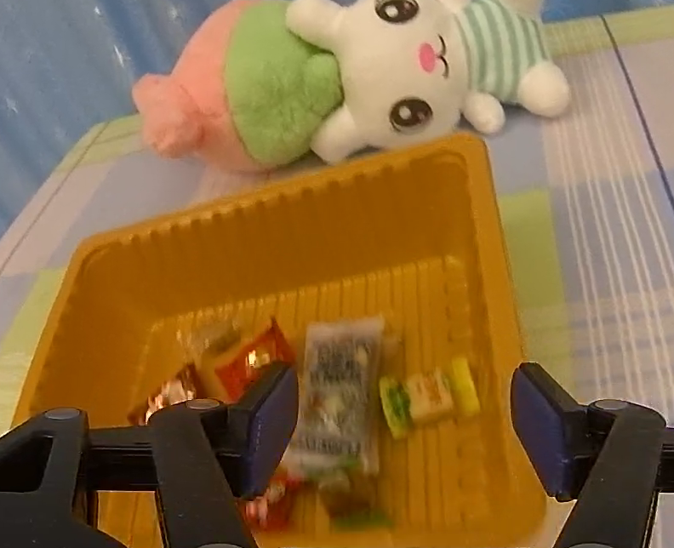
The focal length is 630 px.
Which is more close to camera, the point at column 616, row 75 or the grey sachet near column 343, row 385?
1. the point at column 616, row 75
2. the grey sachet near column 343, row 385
2.
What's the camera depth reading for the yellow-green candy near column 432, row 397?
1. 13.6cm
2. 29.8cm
2.
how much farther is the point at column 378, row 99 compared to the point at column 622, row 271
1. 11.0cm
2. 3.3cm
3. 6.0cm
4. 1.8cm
1.
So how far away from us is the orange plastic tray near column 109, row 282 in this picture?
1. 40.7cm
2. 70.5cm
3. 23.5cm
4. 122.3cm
1.
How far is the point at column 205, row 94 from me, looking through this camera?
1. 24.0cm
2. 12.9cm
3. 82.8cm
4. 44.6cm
4.
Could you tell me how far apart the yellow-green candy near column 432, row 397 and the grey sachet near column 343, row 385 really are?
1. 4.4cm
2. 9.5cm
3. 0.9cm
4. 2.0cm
1.
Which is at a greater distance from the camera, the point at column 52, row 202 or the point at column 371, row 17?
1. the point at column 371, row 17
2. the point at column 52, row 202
2.
